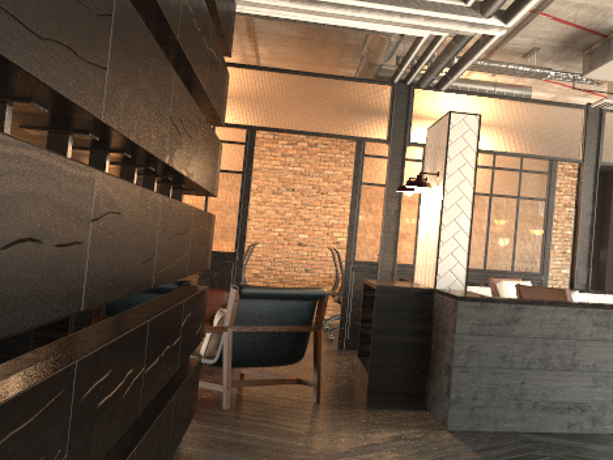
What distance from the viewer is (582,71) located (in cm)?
1012

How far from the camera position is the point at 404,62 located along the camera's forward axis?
32.0 feet

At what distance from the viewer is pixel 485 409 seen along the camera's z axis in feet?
22.2

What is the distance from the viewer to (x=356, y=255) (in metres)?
12.0

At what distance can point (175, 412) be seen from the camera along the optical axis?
16.4 ft

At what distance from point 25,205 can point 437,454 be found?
14.6ft

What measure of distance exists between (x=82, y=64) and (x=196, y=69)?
2233 mm

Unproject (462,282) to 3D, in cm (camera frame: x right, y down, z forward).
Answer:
(109, 39, 793)

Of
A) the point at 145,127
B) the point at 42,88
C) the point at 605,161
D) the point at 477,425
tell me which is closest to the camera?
the point at 42,88

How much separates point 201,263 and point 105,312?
2.51 metres

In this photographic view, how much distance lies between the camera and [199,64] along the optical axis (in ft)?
14.7

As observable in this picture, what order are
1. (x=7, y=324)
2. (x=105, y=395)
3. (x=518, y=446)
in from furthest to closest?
(x=518, y=446)
(x=105, y=395)
(x=7, y=324)

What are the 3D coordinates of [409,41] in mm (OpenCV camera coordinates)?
(961, -1820, 10695)

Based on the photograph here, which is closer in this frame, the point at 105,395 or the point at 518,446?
the point at 105,395

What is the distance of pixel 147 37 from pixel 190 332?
8.42 ft

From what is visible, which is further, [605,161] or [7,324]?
[605,161]

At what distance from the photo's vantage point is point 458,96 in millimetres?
10994

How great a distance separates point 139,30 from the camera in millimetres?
2825

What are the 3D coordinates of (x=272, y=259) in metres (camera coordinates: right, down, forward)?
(-0.40, 0.40, 15.72)

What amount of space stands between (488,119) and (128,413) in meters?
8.10

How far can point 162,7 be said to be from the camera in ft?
10.6

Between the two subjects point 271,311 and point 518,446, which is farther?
point 271,311

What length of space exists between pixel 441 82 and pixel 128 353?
785 cm
